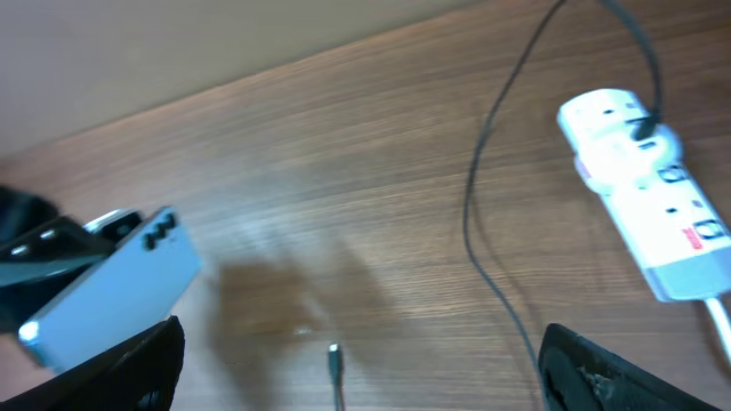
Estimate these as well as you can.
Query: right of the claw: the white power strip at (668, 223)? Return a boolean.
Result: True
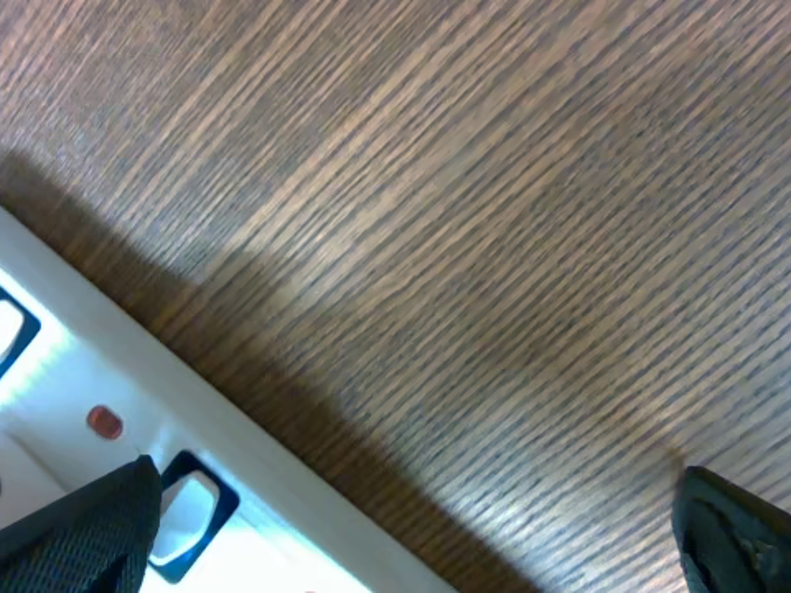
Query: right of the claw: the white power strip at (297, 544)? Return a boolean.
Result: False
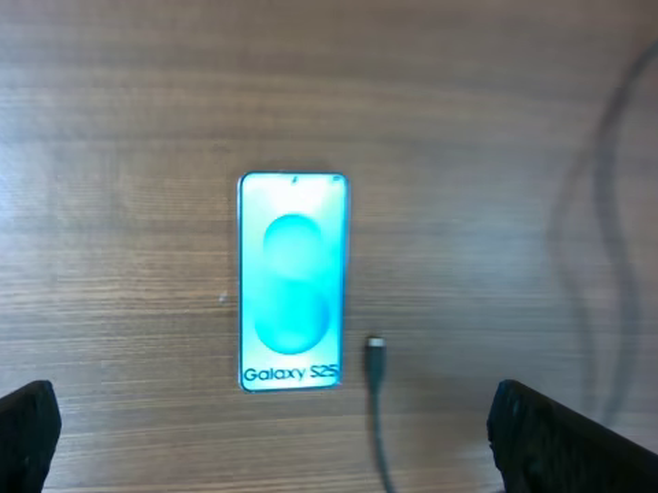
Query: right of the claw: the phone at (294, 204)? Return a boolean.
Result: True
